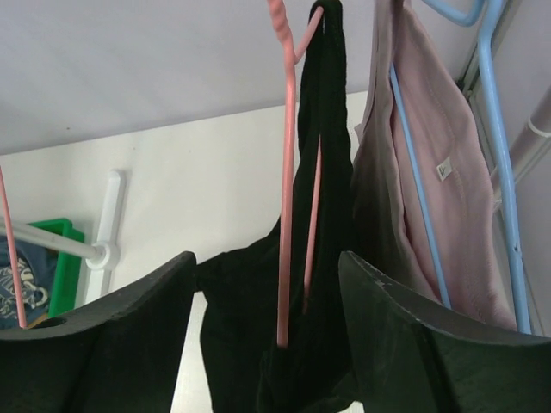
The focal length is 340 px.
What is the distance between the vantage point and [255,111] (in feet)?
2.331

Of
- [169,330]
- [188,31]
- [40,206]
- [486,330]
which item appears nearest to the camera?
[486,330]

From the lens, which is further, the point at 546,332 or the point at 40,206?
the point at 40,206

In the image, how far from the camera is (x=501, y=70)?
524 millimetres

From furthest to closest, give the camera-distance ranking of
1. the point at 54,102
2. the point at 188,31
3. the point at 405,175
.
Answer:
the point at 54,102, the point at 188,31, the point at 405,175

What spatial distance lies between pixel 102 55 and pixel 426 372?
67.3cm

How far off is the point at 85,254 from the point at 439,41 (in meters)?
0.724

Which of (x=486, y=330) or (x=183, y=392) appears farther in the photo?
(x=183, y=392)

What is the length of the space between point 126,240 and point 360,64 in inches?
22.10

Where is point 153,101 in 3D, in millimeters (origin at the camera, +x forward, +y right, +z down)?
(689, -250, -221)

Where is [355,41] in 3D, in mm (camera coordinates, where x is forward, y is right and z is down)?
(565, 136, -283)

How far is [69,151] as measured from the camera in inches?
31.43

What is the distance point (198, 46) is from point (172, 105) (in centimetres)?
17.0

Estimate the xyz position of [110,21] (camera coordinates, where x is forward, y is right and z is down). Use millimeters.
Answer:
(511, -253, -289)

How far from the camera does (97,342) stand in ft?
0.206

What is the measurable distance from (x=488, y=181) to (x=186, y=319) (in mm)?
184

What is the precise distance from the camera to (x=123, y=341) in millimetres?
73

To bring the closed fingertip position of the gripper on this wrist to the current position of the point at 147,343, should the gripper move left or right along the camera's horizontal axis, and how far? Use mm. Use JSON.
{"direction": "left", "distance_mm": 30}

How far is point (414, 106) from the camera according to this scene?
244 millimetres

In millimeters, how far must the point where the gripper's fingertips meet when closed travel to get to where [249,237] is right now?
469

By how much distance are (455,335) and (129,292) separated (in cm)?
8.1

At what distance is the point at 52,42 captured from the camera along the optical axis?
545 millimetres

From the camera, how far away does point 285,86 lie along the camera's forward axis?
2.164 feet

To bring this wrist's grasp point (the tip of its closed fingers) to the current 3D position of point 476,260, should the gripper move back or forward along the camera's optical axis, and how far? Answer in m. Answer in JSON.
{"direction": "forward", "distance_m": 0.029}

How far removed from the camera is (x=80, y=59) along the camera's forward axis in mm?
579

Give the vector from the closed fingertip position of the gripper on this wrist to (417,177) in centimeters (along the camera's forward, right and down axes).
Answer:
(8.9, 10.5, -4.3)

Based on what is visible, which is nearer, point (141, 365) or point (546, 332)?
point (141, 365)
